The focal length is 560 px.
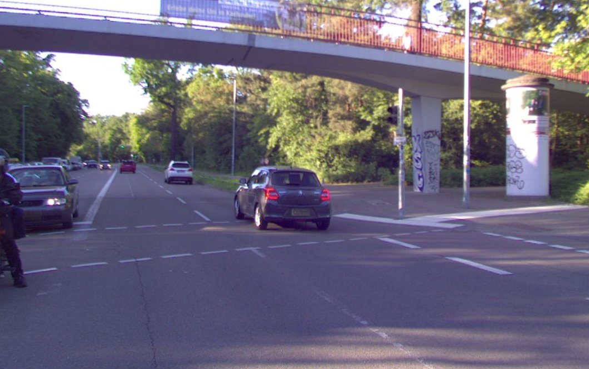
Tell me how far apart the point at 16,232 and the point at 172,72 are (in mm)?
68690

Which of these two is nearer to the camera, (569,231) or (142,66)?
(569,231)

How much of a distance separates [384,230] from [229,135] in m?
42.8

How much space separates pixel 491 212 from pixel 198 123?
4969cm

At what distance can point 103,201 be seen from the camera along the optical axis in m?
19.0

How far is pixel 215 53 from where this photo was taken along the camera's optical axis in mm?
19323

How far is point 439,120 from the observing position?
74.3 feet

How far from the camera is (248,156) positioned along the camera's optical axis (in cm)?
4993

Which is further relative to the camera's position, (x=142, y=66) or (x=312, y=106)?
(x=142, y=66)

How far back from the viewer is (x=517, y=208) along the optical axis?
53.7 feet

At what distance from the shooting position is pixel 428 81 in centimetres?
2222

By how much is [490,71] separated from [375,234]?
12.4m

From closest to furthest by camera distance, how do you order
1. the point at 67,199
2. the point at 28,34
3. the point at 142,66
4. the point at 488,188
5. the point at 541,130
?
the point at 67,199 → the point at 28,34 → the point at 541,130 → the point at 488,188 → the point at 142,66

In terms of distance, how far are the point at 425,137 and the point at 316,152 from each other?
36.9 feet

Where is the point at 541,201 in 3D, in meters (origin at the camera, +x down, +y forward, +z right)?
(0.51, 18.03, 7.98)

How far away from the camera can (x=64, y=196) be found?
39.1 ft

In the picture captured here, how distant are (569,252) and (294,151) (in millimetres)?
27341

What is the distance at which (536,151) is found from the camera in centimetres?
1841

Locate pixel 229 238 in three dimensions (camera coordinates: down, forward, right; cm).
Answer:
(100, 1079, -126)

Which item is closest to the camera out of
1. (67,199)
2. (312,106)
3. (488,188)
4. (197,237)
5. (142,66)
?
(197,237)

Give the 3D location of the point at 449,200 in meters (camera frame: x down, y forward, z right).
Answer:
(0.50, 18.72, 5.21)

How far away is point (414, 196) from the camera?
19.9 metres

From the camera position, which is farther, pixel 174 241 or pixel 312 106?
pixel 312 106
